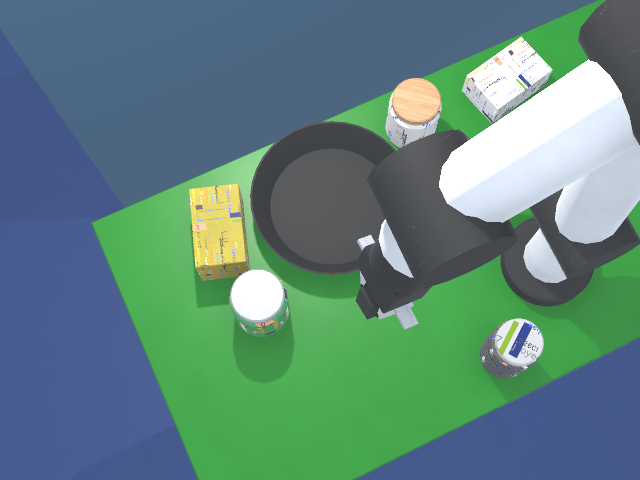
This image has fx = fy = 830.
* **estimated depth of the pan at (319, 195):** 1.3 metres
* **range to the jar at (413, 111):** 1.2 metres
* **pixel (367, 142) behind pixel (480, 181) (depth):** 0.6 metres
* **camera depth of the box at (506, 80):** 1.3 metres
